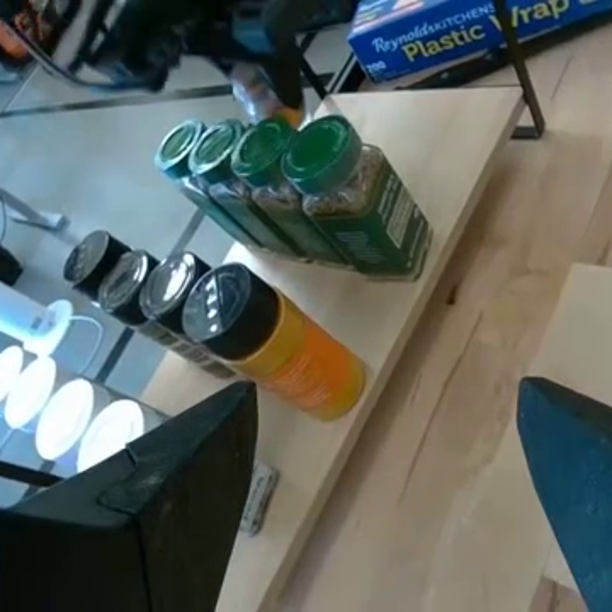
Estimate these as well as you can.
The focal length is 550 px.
To put the black lid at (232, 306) on the opposite side of the green-lidded jar at (359, 206) in the camera's view, should it be moved left or right? -> right
If a robot asked for the rightmost of the black lid and the green-lidded jar at (359, 206) picked the black lid, did it make a mistake? -> yes
If the photo is trimmed a little at a time from the bottom, which of the black lid or the green-lidded jar at (359, 206) gets cut off first? -> the black lid
